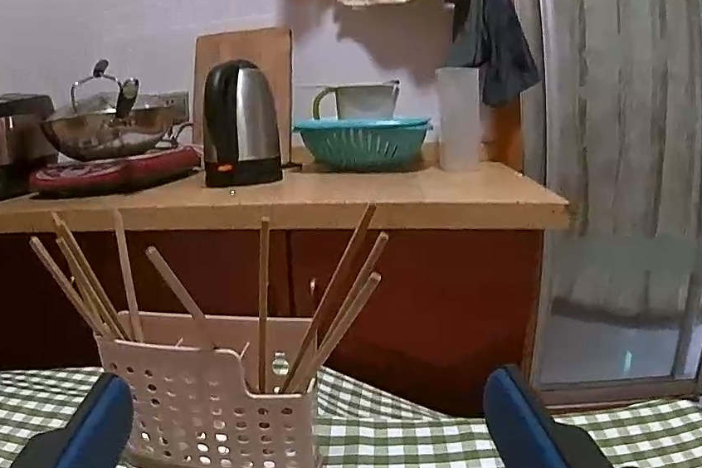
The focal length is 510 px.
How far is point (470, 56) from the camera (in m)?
1.063
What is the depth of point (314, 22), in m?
1.199
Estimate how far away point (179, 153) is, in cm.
108.6
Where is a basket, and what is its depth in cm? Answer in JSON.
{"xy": [203, 431], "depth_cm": 39.9}
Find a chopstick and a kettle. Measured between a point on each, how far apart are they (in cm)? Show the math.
Chopstick: at (120, 236), depth ≈ 45.8 cm
Kettle: at (241, 131), depth ≈ 88.7 cm
Difference across the image ≈ 20.1 cm
Depth difference = 88.7 - 45.8 = 42.9 cm
Straight-line distance = √(difference across the image² + depth difference²) = √(20.1² + 42.9²) = 47.4 cm
